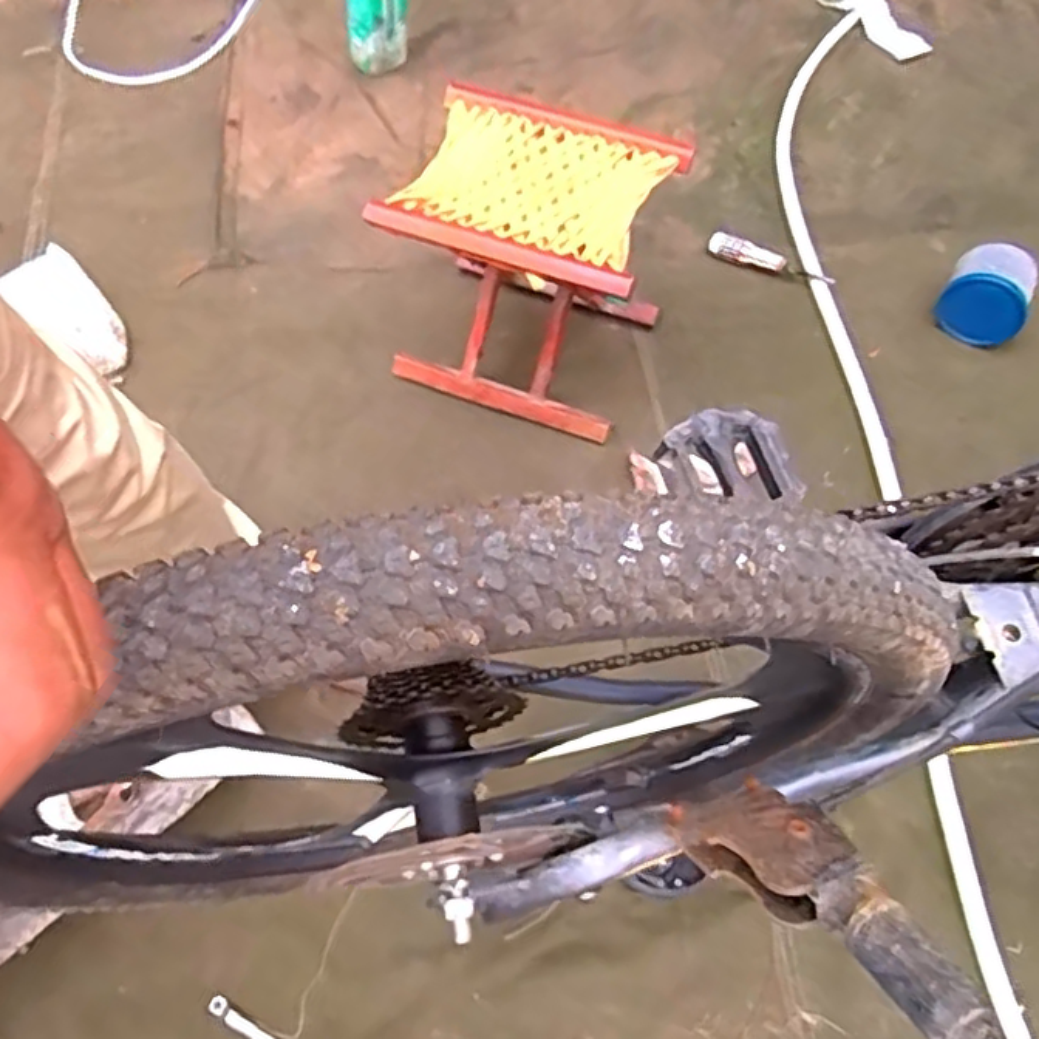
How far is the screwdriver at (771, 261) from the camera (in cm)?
134.0
